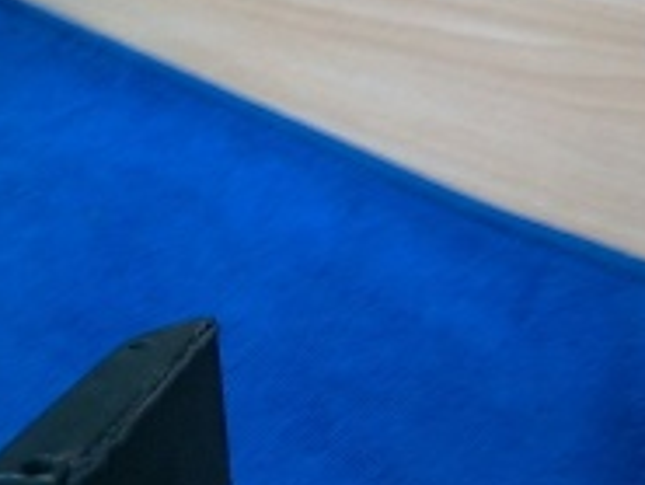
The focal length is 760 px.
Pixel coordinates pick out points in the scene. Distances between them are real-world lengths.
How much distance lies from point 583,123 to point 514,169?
0.088 ft

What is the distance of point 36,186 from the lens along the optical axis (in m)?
0.244

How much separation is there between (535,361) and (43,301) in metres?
0.132

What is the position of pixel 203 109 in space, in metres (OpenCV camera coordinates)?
(-0.035, -0.041, 0.250)

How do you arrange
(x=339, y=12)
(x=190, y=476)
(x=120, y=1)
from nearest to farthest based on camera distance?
(x=190, y=476) < (x=339, y=12) < (x=120, y=1)

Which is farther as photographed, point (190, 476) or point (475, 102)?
point (475, 102)

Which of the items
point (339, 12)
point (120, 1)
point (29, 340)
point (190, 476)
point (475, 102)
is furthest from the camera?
point (120, 1)

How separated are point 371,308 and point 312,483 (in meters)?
0.047

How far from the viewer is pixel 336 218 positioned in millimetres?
214

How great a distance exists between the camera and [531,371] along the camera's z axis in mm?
173

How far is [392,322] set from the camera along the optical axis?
0.624ft

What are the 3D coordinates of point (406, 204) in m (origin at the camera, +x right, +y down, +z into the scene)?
(0.024, -0.010, 0.212)

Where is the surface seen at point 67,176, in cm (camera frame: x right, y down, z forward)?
(-7.4, -1.9, 24.4)

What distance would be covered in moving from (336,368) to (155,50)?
145 millimetres

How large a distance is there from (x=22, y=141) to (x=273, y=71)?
0.081 metres

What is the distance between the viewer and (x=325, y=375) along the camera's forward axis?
0.607 ft

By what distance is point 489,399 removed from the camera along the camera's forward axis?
0.563 ft

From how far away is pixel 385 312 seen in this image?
192 millimetres

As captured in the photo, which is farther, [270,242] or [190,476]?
[270,242]

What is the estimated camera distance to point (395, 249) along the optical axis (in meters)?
0.203

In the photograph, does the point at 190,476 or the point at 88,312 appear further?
the point at 88,312

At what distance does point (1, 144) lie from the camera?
0.258 metres
